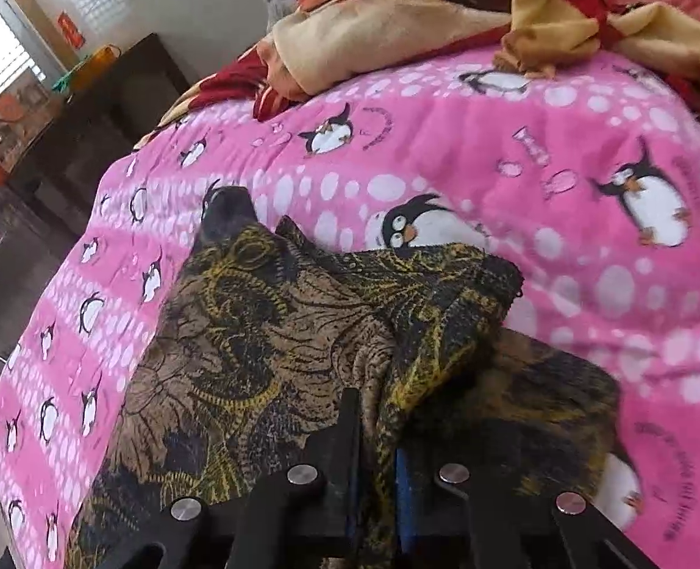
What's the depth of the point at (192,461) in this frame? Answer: ~14.8 centimeters
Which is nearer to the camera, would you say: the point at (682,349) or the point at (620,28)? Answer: the point at (682,349)
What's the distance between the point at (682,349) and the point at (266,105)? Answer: ~33.8 centimeters
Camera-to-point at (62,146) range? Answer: ~120.9 centimeters
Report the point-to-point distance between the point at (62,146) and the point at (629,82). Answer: ~184.3 centimeters
